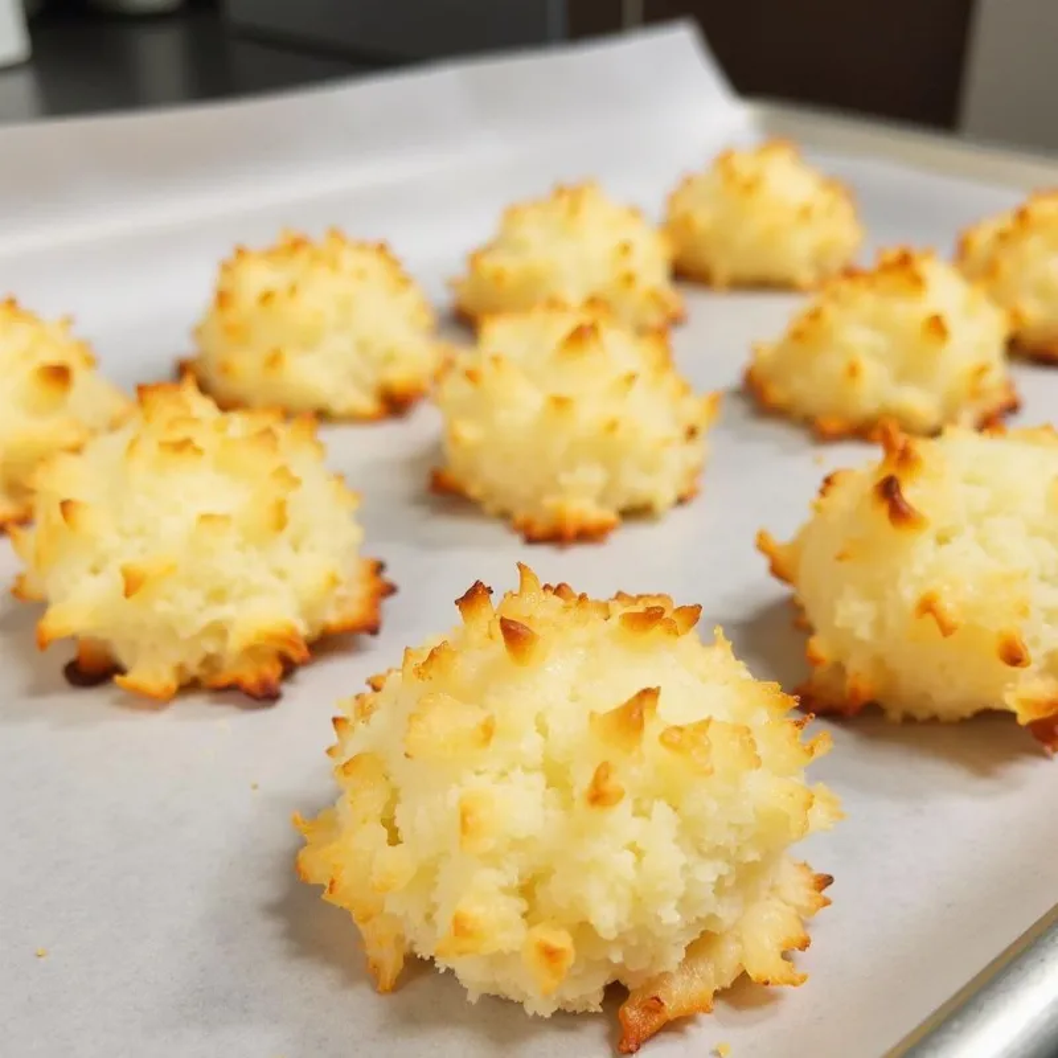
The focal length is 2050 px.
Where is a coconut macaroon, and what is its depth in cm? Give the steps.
Location: (196, 550)
Edges: (16, 548), (378, 564)
Span in the image = sqrt((378 - 16)^2 + (564 - 548)^2) = 362 px
Physical span: about 4.6 cm
Distance = focal length * physical span / span in the image = 2050 * 4.6 / 362 = 26.0 cm
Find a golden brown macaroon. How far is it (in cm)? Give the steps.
Location: (574, 808)
Edges: (336, 776), (832, 824)
Span in the image = sqrt((832 - 336)^2 + (824 - 776)^2) = 498 px
Physical span: about 5.1 cm
Distance = focal length * physical span / span in the image = 2050 * 5.1 / 498 = 21.0 cm
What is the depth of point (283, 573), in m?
0.261
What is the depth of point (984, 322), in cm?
32.0
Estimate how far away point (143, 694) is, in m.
0.255
